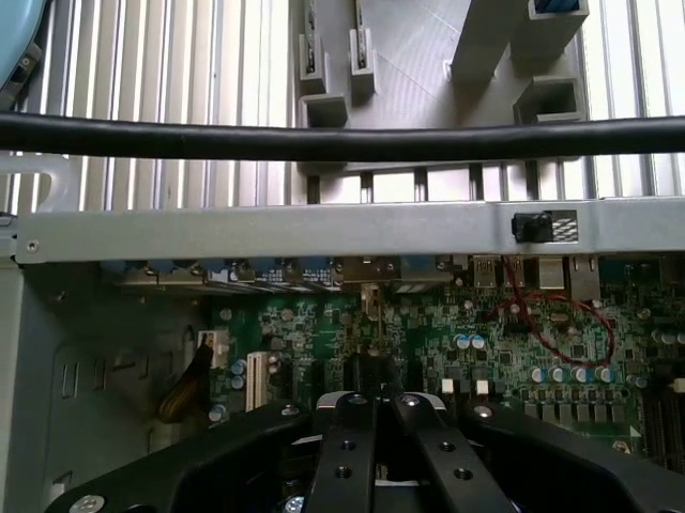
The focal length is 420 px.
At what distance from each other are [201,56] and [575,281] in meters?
0.314

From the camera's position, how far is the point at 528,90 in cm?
27.6

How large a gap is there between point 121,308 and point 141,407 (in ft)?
0.188

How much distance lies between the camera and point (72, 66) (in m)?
0.337

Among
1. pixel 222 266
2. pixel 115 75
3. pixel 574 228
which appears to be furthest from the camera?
pixel 115 75

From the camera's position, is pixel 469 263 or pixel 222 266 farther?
pixel 469 263

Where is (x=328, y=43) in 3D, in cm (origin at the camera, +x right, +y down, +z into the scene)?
(-1.0, -16.6, 31.8)

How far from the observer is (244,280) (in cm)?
17.6

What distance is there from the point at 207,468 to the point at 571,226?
0.391 ft

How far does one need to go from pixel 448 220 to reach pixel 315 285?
0.354ft

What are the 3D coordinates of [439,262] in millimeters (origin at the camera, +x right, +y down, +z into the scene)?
(39, 0, 168)

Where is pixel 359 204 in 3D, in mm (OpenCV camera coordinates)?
(5, -18, 133)

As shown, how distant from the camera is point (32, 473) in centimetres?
14.8

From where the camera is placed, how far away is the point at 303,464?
107 mm

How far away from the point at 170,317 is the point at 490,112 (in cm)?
25.8

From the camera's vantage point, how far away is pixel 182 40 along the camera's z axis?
33.4 cm

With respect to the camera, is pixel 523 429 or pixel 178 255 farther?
pixel 178 255

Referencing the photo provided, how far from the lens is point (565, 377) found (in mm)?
262

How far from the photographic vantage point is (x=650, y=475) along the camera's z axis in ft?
0.256

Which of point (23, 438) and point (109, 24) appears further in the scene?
point (109, 24)

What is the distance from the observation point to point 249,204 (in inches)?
12.38

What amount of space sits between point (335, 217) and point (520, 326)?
187 millimetres

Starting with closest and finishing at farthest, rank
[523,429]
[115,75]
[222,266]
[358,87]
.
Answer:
1. [523,429]
2. [222,266]
3. [358,87]
4. [115,75]
